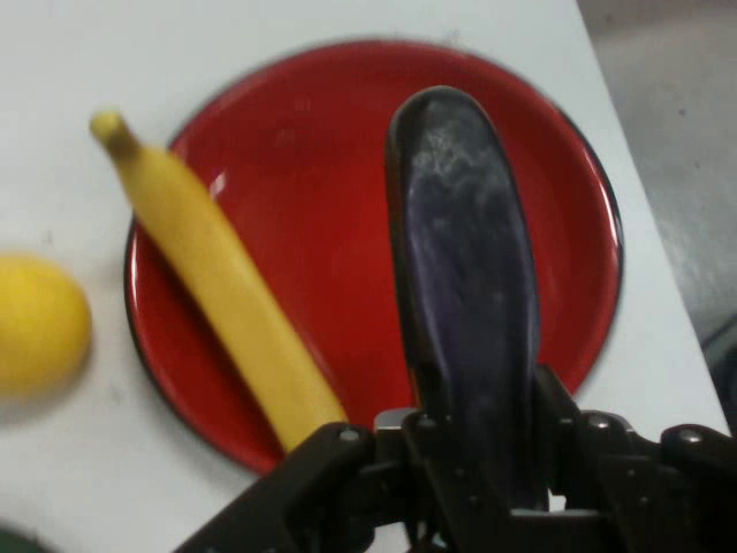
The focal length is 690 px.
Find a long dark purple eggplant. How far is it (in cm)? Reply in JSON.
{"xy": [464, 267], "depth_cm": 17.3}
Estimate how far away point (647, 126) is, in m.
1.104
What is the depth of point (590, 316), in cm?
33.1
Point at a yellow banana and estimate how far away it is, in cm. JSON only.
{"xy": [175, 207], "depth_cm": 34.4}
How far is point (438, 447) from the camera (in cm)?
12.3
